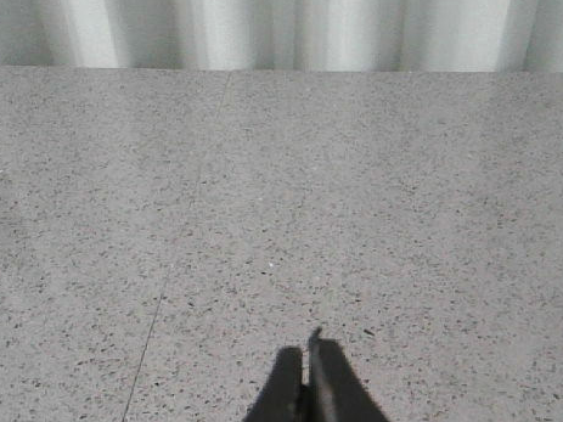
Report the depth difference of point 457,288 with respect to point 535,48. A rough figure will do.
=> -28 centimetres
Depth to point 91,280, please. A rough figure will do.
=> 37 centimetres
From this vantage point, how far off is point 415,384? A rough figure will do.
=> 31 centimetres
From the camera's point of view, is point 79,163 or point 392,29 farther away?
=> point 392,29
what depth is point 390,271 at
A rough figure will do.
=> 38 centimetres
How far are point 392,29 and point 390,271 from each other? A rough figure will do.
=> 33 centimetres
